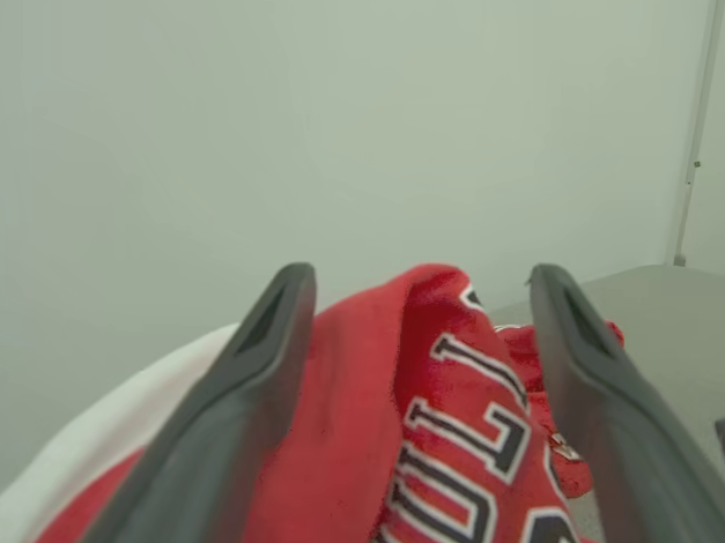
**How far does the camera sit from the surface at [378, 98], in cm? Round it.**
92 cm.

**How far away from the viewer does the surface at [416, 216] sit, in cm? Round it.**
105 cm.

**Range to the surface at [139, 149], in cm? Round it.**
72 cm.

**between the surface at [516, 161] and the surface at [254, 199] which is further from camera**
The surface at [516, 161].

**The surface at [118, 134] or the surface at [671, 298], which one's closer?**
The surface at [118, 134].

